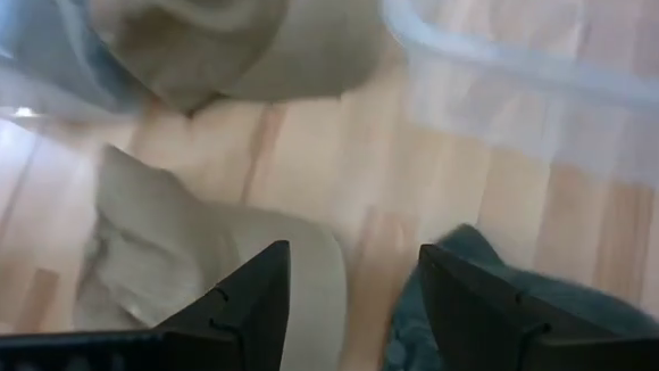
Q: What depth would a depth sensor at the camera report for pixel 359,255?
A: Somewhere near 29.3 cm.
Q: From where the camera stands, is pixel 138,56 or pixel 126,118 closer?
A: Pixel 138,56 is the nearer one.
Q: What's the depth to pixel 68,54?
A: 27.7 cm from the camera.
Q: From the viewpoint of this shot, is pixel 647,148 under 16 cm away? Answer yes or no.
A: no
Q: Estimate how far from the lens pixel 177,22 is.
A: Roughly 27.2 cm from the viewpoint.
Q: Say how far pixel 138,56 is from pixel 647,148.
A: ~40.2 cm
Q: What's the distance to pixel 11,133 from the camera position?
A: Looks like 33.9 cm.
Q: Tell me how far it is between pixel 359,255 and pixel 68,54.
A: About 27.1 cm apart.
